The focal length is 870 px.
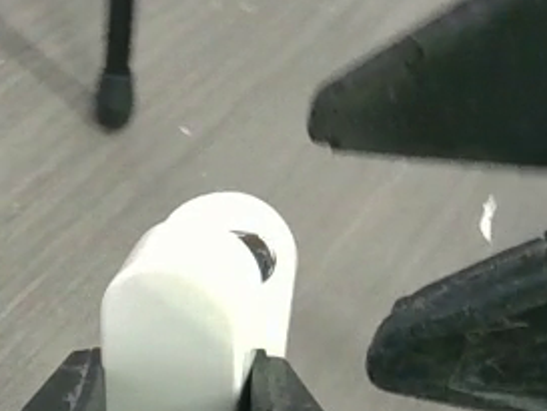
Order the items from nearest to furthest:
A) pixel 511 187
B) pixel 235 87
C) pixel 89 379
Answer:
pixel 89 379 → pixel 235 87 → pixel 511 187

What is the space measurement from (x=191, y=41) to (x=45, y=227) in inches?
5.42

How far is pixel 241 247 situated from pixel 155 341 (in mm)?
20

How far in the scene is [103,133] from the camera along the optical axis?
0.392 meters

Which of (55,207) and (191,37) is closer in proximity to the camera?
(55,207)

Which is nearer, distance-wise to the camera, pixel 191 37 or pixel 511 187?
pixel 191 37

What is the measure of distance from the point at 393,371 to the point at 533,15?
0.276 feet

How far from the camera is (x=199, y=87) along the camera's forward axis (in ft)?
1.408

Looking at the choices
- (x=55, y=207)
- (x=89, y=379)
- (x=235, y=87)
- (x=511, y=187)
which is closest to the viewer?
(x=89, y=379)

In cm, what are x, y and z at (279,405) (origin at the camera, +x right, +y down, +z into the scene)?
(0.1, 2.6, 11.2)

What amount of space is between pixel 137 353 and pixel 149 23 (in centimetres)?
33.3

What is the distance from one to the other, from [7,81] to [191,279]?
293 millimetres

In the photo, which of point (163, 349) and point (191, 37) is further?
point (191, 37)

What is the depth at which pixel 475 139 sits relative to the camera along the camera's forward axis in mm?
190

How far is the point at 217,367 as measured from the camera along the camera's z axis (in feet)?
0.413

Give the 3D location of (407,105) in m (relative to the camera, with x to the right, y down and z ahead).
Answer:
(0.027, -0.020, 0.183)

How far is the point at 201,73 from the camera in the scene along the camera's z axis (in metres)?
0.434

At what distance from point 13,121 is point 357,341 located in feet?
0.595

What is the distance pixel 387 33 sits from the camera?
0.505m

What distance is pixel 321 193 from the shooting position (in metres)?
0.426

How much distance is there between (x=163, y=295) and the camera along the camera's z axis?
4.83 inches

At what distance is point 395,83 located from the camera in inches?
7.06

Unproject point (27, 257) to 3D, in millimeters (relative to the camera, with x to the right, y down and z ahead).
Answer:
(-101, 21, 346)
